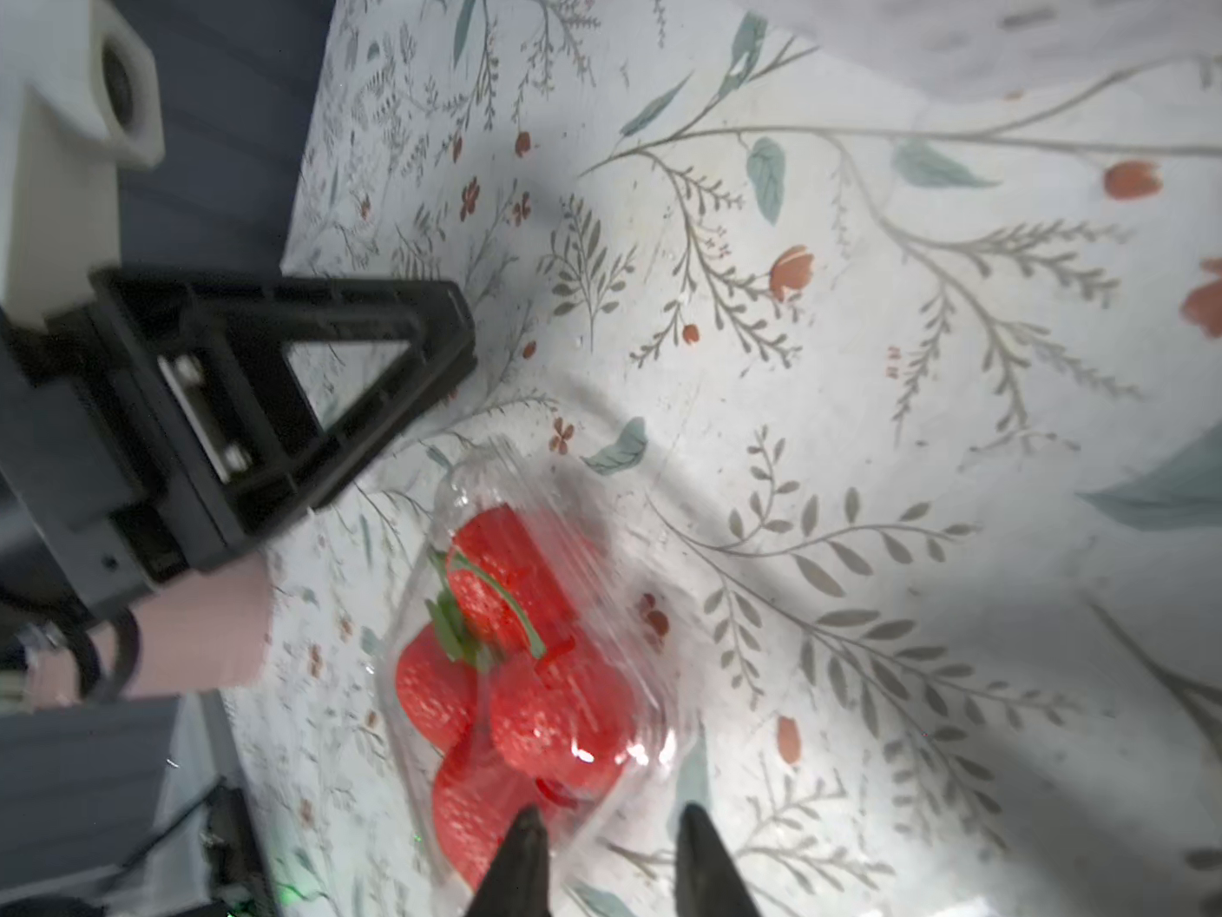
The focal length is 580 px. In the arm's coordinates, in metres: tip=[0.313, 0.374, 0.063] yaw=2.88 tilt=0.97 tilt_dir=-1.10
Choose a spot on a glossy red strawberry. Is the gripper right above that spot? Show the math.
Glossy red strawberry: at (431, 682)
Spot straight below the gripper: (780, 782)
Gap right in the image ≈ -0.090 m
Gap up in the image ≈ 0.017 m
Image right, in the arm's axes = (cos(yaw), sin(yaw)) = (cos(2.88), sin(2.88)) = (-0.966, 0.259)
Image up, in the arm's axes = (-sin(yaw), cos(yaw)) = (-0.259, -0.966)
Move = gap right × image right + gap up × image up = -0.090 × (-0.966, 0.259) + 0.017 × (-0.259, -0.966) = (0.083, -0.040) m
New position = tip + move = (0.313, 0.374) + (0.083, -0.040) = (0.396, 0.334) m
Length of the move = √(0.083² + (-0.040)²) = 0.092 m
Lined up (within 0.02 m)? 0.092 ≥ 0.02, so no
